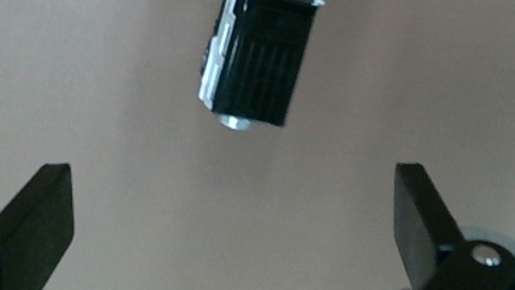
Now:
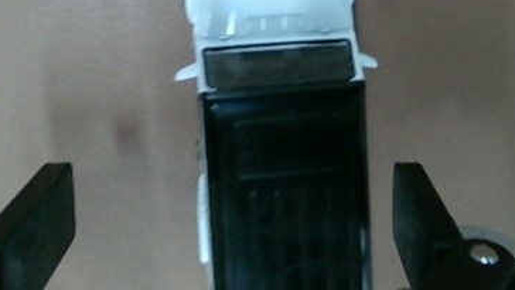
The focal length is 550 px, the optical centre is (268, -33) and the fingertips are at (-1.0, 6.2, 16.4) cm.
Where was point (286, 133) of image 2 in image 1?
[277, 16]
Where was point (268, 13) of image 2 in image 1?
out of view
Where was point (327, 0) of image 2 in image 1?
out of view
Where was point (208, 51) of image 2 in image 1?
out of view
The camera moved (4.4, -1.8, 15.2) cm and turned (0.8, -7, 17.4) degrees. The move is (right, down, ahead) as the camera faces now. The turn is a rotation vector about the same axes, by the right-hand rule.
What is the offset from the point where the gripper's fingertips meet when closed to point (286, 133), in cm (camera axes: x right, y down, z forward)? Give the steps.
Same point in image 1: (277, 16)
Lens distortion: small
Corrected for the turn = (277, 16) rotated by (-0.8, 7, -17.4) degrees = (359, 9)
Disparity in y = 9 - 133 = -124 px
Pixels from centre = 9 - (-33) = 42 px
Depth = (focal length · move down - pixels from centre · move ahead) / disparity = (550 · (-1.8) - 42 · 15.2) / (-124) = (-990 - 638.4) / (-124) = -1628.4 / (-124) = 13.1 cm
Right of the camera = (x - centre x) · depth / focal length = (286 - 268) · 13.1 / 550 = 0.4 cm
Down from the camera = (y - centre y) · depth / focal length = (133 - (-33)) · 13.1 / 550 = 4.0 cm
From the fingertips = (right, down, depth) - fingertips = (0.4, 4.0, 13.1) - (-1.0, 6.2, 16.4) = (1.4, -2.2, -3.3) cm
Would closing now pinch that exact spot? no
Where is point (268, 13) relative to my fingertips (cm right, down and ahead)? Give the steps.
Same point in image 1: out of view, so can't triangulate
Depth by eye ≈ 15.8 cm
Right of the camera = (x - centre x) · depth / focal length = (268 - 268) · 15.8 / 550 = 0.0 cm
Down from the camera = (y - centre y) · depth / focal length = (13 - (-33)) · 15.8 / 550 = 1.3 cm
From the fingertips = (right, down, depth) - fingertips = (0.0, 1.3, 15.8) - (-1.0, 6.2, 16.4) = (1.0, -4.9, -0.6) cm
Would closing now pinch that exact spot? no
